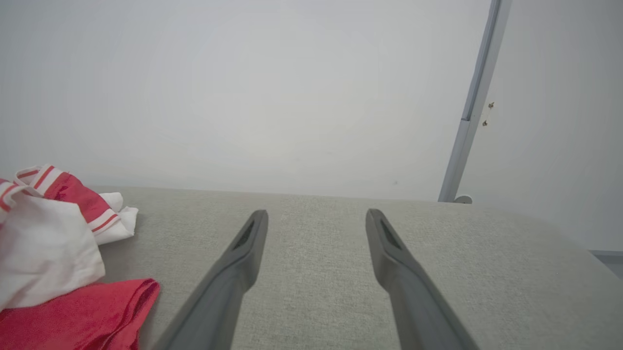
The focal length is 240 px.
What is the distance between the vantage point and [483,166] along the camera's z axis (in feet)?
1.822

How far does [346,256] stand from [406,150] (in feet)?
1.041

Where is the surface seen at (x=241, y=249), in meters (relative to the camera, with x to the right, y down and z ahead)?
(-0.024, 0.027, 0.085)

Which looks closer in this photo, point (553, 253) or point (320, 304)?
point (320, 304)

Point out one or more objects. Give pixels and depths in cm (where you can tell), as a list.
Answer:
- garment [73,310]: 18.2 cm
- grey metal post [467,121]

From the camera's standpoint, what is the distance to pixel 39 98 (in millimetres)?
519

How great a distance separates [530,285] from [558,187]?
492mm

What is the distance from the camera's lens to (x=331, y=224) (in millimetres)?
314

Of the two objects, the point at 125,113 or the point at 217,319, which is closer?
the point at 217,319

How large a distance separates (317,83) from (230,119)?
7.63 inches

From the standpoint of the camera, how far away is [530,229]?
322mm

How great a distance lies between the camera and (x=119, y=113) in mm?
520

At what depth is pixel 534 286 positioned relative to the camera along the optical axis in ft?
0.767

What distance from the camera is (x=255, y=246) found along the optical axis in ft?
0.294

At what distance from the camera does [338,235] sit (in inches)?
11.62

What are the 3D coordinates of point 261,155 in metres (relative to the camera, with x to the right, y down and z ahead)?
(-0.108, -0.040, 0.535)

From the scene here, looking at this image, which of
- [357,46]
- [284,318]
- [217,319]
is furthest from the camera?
[357,46]
